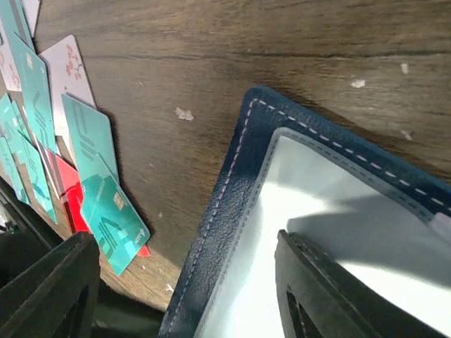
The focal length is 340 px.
Where should a robot be, right or left of the teal credit card located at (119, 229), to push it away from the side edge of the picture it's nearest?
[a] right [b] left
[b] left
To retreat from the teal credit card located at (119, 229), should a gripper at the image's centre head left or right in the picture?
[a] left [b] right
[b] right
